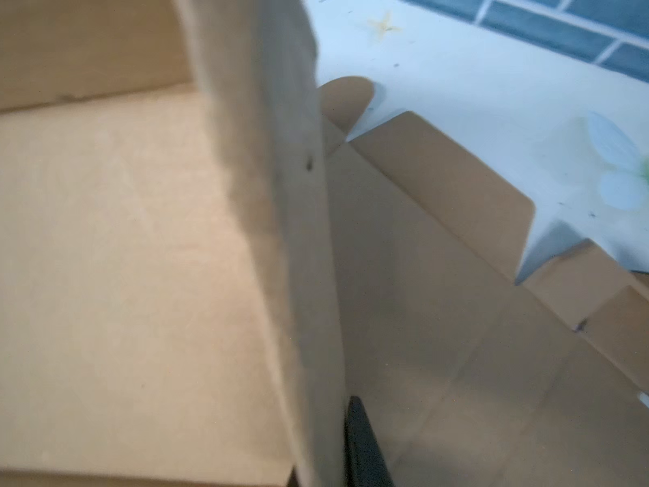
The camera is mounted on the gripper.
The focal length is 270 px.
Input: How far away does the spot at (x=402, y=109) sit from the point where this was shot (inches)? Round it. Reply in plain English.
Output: Measured from the camera, the spot at (x=402, y=109) is 9 inches away.
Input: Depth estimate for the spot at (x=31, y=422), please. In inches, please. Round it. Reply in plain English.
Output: From the lens, the spot at (x=31, y=422) is about 5 inches away.
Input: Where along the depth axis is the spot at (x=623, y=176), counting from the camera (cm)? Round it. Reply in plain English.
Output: Along the camera's viewing axis, the spot at (x=623, y=176) is 22 centimetres out.
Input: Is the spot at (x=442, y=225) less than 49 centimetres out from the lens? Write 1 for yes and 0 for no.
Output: 1
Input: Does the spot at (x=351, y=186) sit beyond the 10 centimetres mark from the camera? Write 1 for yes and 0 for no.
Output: 1
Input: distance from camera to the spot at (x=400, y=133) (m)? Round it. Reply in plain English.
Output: The spot at (x=400, y=133) lies at roughly 0.21 metres from the camera.
